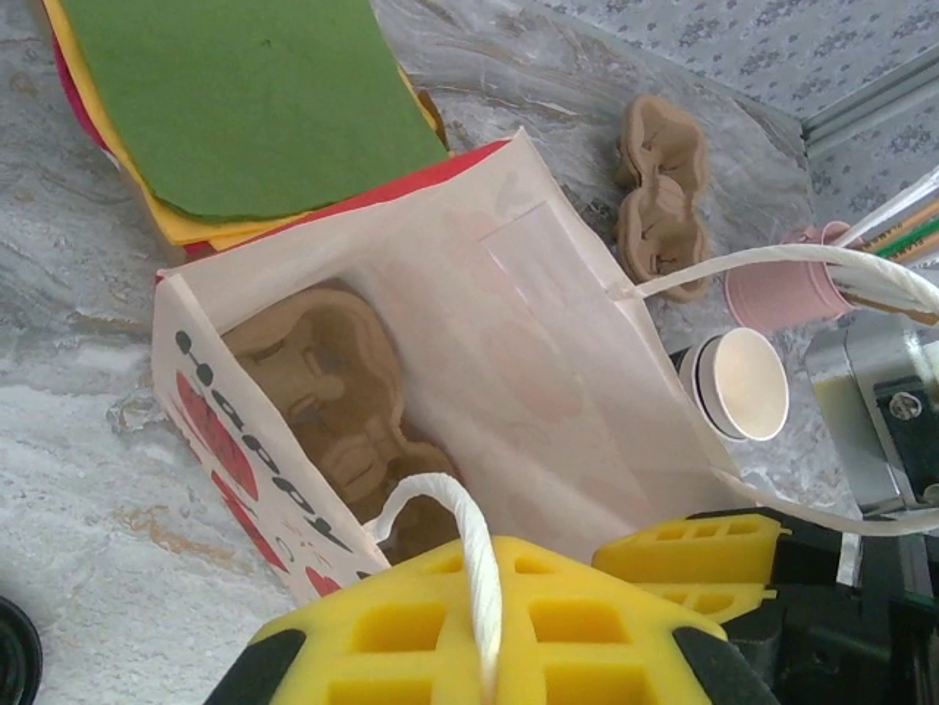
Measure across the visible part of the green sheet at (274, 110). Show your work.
Actual span ≈ 19.9 cm
Opposite edges: (106, 110), (418, 110)
Span in the image = 418 − 106 = 312 px
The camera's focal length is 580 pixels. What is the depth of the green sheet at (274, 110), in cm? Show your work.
Distance = focal length × actual span ÷ span in the image = 580 × 19.9 ÷ 312 = 37.0 cm
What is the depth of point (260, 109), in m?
0.364
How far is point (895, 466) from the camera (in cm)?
13.4
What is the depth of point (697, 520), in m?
0.198
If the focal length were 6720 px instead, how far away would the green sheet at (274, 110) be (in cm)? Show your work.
Distance = focal length × actual span ÷ span in the image = 6720 × 19.9 ÷ 312 = 428.6 cm
